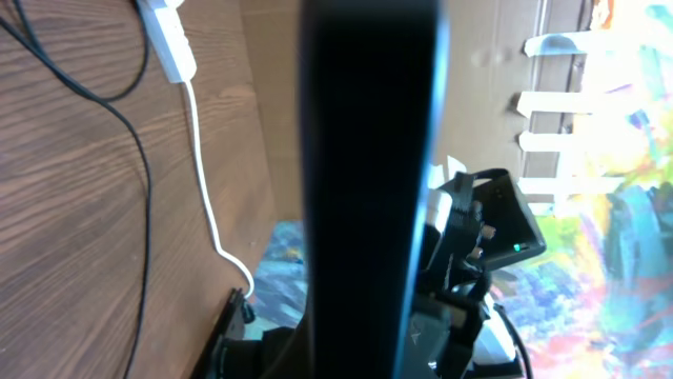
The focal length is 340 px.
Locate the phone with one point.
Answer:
(367, 158)

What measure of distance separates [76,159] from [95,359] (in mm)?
201

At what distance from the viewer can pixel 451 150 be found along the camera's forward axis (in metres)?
0.983

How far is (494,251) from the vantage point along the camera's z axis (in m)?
0.243

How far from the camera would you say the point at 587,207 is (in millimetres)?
1036

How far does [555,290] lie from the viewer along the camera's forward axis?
1154 mm

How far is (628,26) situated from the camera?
83.6 cm

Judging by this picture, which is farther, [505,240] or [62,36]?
[62,36]

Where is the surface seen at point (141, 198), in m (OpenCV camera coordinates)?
(-0.246, 0.010, 0.427)

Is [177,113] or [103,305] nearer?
[103,305]

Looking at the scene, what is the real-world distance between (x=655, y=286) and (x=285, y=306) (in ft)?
4.131

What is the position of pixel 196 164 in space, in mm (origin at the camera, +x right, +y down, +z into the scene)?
(-237, -43, 574)

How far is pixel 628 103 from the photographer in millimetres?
909

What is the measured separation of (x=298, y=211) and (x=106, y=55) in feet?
2.404

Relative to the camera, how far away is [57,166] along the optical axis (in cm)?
31.2

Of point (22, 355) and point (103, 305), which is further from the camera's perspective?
point (103, 305)

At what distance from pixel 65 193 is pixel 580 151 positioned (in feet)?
3.795

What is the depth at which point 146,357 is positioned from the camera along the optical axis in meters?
0.418
